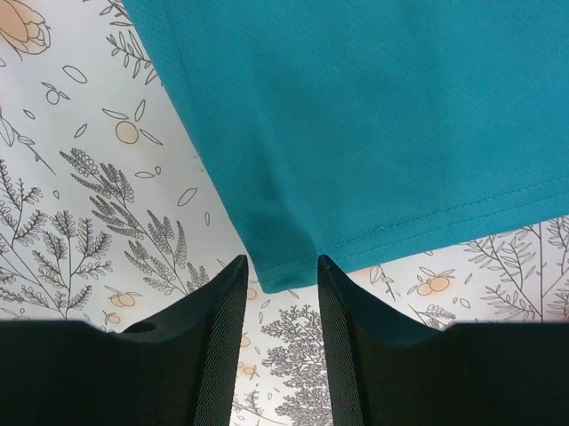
The z-distance from the camera to the bottom hem located at column 444, row 213 is 15 cm.
From the camera's viewpoint, the farther of the point at column 236, row 282 and the point at column 427, row 150 is the point at column 427, row 150.
The z-distance from the camera to the point at column 63, row 38 is 12 cm.
